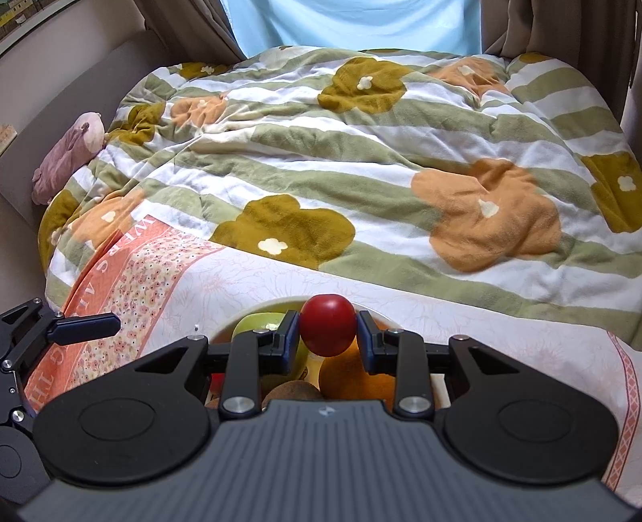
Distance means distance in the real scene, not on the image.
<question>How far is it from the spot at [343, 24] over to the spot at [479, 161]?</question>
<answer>38.6 inches</answer>
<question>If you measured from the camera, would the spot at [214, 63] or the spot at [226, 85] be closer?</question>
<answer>The spot at [226, 85]</answer>
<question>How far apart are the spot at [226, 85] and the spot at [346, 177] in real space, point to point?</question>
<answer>30.9 inches</answer>
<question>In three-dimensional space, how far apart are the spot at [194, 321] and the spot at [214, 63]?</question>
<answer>57.5 inches</answer>
